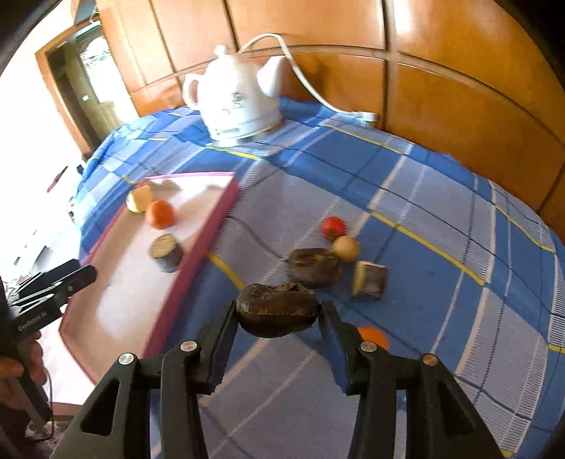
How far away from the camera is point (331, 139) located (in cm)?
32.1

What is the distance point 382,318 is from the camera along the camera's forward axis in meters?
0.168

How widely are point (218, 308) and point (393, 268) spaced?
171 mm

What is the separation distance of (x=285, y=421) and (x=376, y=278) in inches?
5.36

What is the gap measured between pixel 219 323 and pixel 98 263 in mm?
283

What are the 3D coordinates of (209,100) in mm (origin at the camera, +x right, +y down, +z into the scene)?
(-119, -255, 302)

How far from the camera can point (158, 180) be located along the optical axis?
31.4 cm

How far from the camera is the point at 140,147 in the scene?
0.522m

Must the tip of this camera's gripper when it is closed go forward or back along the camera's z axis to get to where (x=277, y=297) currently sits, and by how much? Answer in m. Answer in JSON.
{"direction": "back", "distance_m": 0.024}

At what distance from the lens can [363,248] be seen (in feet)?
0.686

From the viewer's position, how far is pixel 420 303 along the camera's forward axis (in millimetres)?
167

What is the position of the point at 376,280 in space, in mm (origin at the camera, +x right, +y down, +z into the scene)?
(79, 27, 159)

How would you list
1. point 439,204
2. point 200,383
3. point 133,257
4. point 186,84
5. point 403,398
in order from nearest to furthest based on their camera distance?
1. point 200,383
2. point 403,398
3. point 439,204
4. point 133,257
5. point 186,84

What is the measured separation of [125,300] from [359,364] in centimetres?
26.0

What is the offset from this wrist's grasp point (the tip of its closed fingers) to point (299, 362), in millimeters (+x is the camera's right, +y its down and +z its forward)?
(17, 57, 29)

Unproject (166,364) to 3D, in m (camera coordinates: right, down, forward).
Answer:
(-0.040, 0.042, 0.062)

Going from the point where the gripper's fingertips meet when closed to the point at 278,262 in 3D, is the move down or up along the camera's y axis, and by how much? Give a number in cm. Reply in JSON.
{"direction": "up", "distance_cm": 2.1}

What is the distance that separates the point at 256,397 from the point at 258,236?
15.7 centimetres

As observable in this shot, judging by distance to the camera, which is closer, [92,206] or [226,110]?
[226,110]

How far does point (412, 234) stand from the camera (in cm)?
20.7

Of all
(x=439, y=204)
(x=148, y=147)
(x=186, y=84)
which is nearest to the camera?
(x=439, y=204)

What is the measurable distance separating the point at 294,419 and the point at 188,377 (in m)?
0.122

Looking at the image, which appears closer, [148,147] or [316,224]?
[316,224]

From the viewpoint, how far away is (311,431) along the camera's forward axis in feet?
0.399

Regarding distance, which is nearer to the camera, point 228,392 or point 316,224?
point 228,392

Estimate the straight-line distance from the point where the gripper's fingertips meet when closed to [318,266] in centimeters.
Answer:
6.1

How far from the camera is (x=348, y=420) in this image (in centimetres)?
12.3
